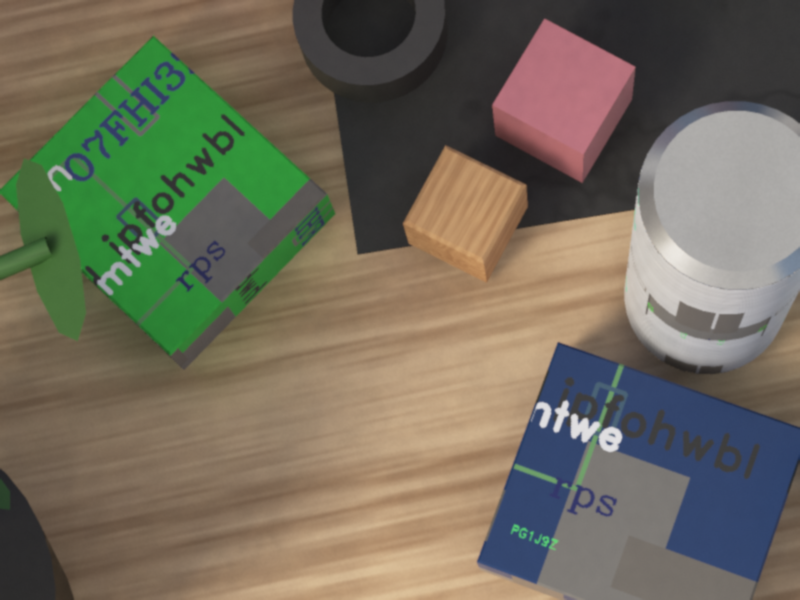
Find the depth of the can located at x=716, y=237. Give it in inches. Answer: 22.0
Find the depth of the box located at x=176, y=201. Give it in inches. Answer: 27.0
What distance separates the block located at x=563, y=100 from the camera (inches)? Answer: 26.5
farther from camera: the spot at x=669, y=226 than the spot at x=559, y=138? Reply YES or NO. Answer: NO
What's the depth to the spot at x=237, y=421 (inches)? Answer: 27.4
Depth estimate for the cube located at x=466, y=213, please. Give it in inches. Answer: 26.5
What's the z-distance of the spot at x=560, y=102 from the camera (inches)? Answer: 26.5
